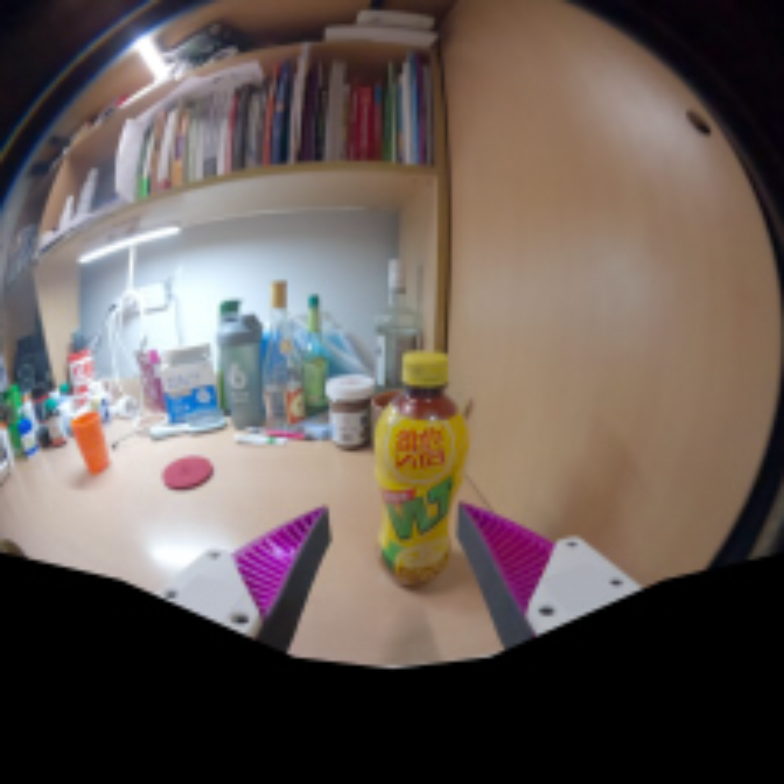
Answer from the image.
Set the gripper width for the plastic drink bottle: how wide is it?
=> 59 millimeters
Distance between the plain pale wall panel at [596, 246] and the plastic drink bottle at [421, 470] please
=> 216 millimeters
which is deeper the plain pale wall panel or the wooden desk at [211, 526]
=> the wooden desk
